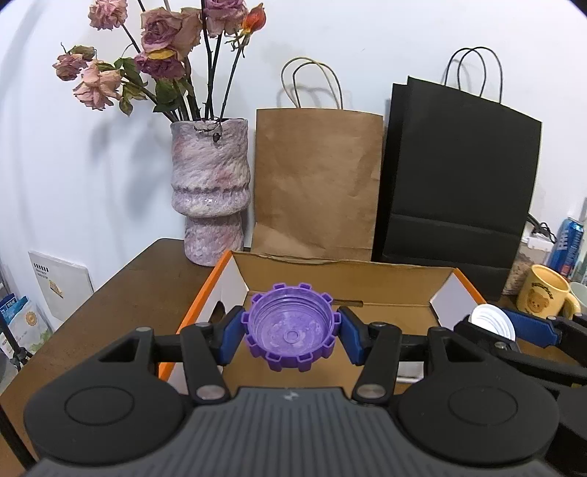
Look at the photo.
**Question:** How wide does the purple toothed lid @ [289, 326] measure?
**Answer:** 4.9 centimetres.

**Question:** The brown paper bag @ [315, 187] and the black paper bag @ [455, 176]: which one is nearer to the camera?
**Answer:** The black paper bag.

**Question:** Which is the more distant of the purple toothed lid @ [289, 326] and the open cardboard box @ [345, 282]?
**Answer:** The open cardboard box.

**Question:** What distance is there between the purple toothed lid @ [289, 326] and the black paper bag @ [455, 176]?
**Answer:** 34.6 centimetres.

